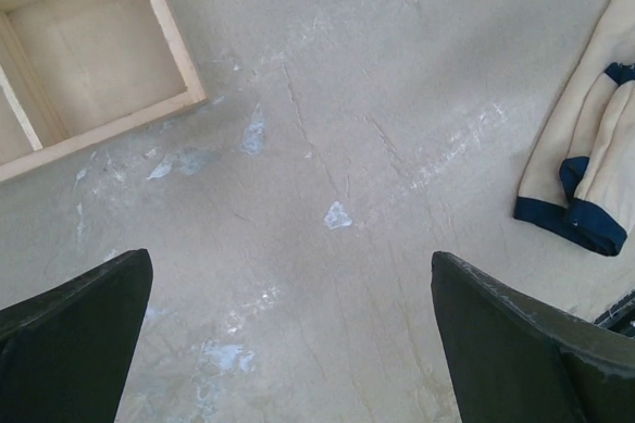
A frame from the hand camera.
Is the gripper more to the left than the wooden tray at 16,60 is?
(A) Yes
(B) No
(B)
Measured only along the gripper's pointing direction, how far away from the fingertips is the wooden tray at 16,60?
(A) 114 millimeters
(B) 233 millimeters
(A)
